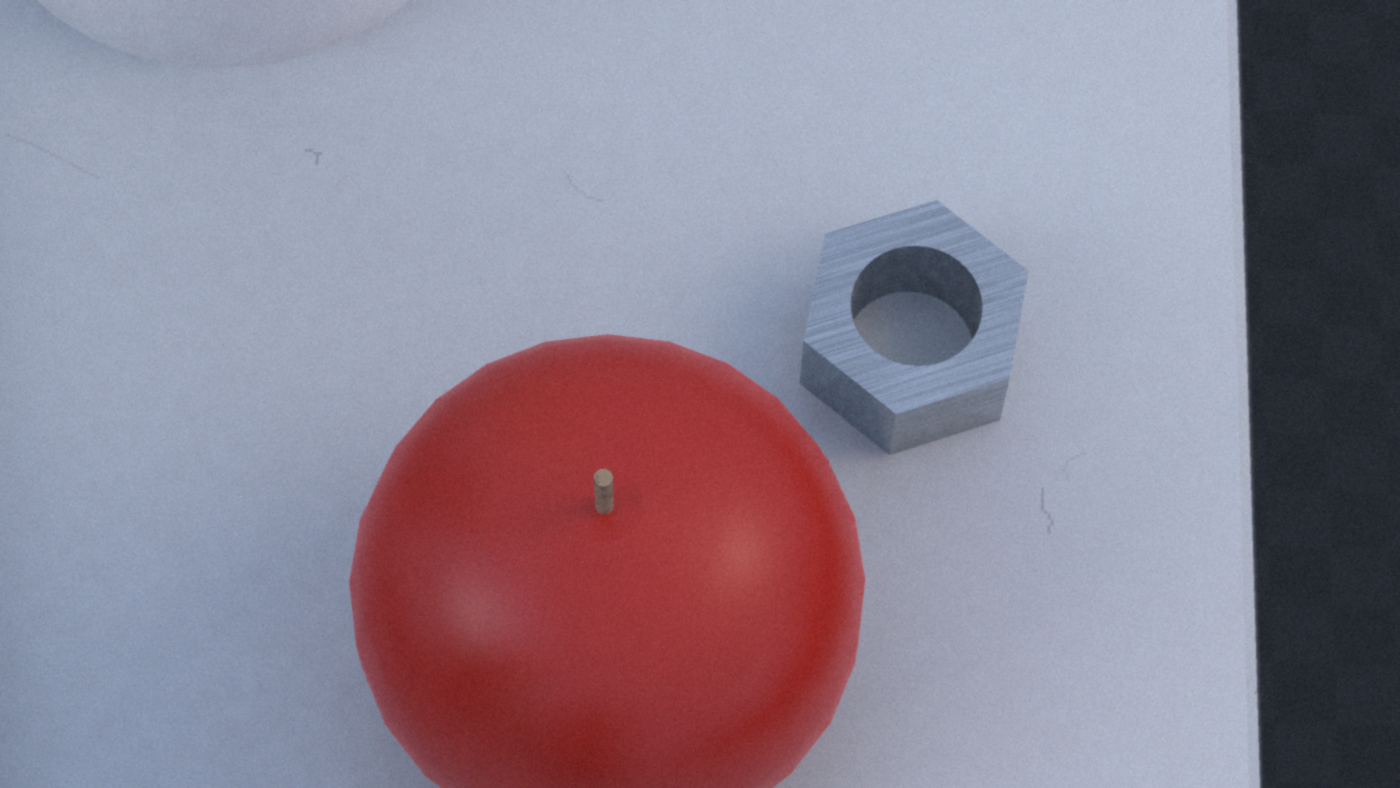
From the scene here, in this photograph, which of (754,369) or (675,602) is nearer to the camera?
(675,602)

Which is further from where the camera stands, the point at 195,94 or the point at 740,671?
the point at 195,94

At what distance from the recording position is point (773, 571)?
47.8 cm

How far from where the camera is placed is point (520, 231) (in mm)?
566

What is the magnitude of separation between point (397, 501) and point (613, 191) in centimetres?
9.8

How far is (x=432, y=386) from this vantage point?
0.555 m

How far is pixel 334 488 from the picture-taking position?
1.797 feet

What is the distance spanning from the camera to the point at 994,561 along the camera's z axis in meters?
0.544

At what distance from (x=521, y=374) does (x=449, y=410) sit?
11 millimetres

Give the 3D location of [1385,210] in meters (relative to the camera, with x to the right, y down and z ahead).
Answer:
(0.242, -0.065, 1.242)

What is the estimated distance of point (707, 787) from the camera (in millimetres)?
484

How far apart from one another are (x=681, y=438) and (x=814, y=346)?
0.209 ft

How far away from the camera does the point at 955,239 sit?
0.547 m

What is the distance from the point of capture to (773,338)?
1.833 feet

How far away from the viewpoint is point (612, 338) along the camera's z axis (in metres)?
0.501

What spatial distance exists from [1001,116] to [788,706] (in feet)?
0.433

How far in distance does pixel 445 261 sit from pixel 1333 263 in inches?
28.35

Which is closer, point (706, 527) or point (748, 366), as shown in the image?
point (706, 527)

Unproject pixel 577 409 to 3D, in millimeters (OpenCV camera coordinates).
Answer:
(-17, 2, 482)

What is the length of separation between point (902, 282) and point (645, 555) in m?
0.103

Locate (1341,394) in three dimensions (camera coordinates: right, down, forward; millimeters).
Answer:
(221, 0, 1214)
